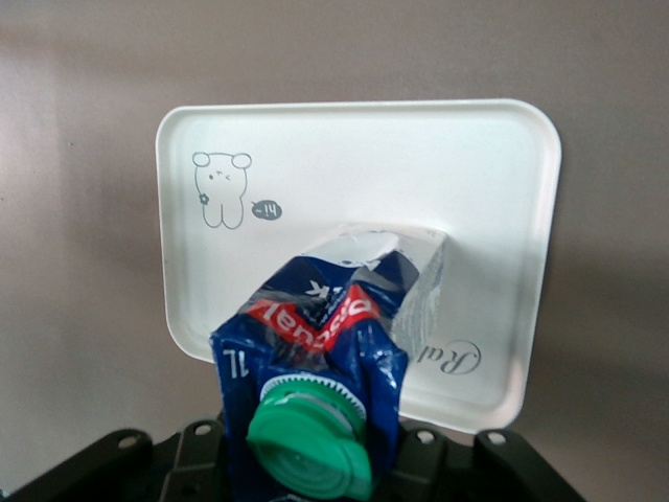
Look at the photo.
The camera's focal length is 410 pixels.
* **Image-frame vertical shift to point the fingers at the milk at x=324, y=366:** Up.
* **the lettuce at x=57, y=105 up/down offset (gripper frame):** Not in this picture.
